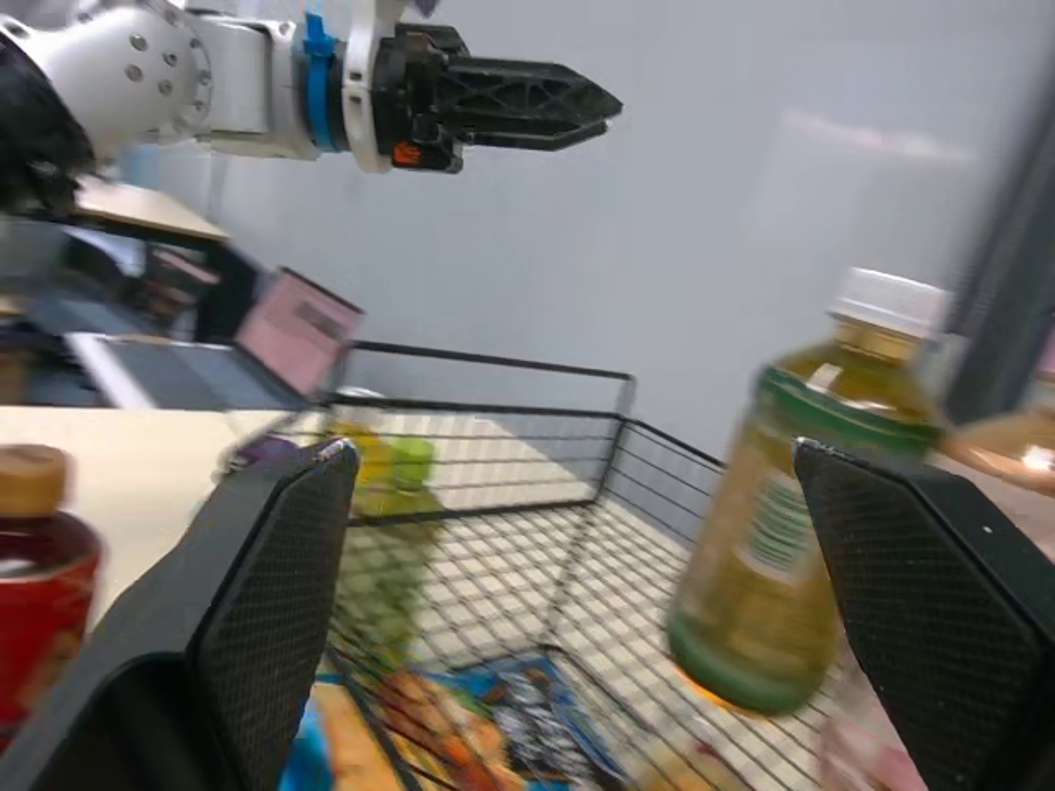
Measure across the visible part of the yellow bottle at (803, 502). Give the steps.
Physical span ≈ 14.3 cm
Edges: (711, 697), (908, 281)
Apparent span = √((908 - 711)² + (697 - 281)²) = 460 px
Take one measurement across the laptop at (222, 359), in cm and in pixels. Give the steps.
Physical span ≈ 37.6 cm
Edges: (104, 396), (361, 317)
Apparent span = √((361 - 104)² + (396 - 317)²) = 269 px
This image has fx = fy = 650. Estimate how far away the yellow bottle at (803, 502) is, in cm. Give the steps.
Depth = focal length × physical span / apparent span = 650 × 14.3 / 460 = 20.2 cm
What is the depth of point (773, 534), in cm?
19.4
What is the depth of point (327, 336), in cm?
105.3
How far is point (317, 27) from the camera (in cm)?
30.2
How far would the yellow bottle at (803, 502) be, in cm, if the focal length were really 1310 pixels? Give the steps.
Depth = focal length × physical span / apparent span = 1310 × 14.3 / 460 = 40.7 cm
